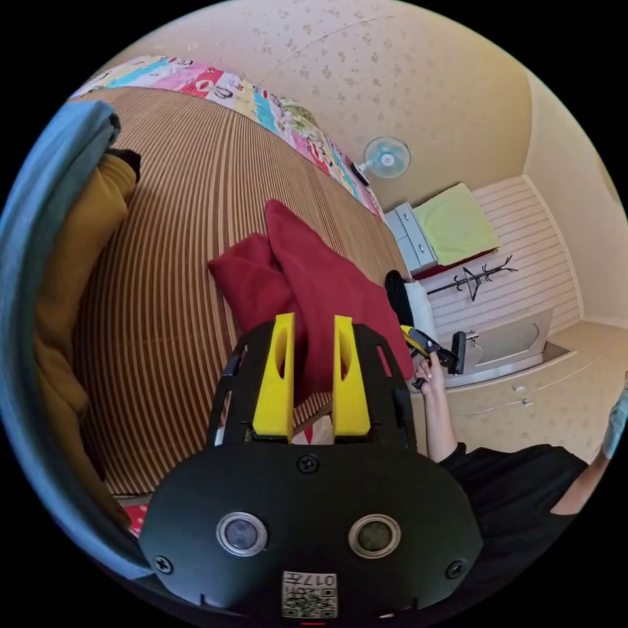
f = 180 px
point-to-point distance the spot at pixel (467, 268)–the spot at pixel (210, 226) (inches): 120.8
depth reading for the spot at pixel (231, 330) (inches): 8.8
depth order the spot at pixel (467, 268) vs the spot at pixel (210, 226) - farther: spot at pixel (467, 268)
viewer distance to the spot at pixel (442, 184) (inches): 71.7
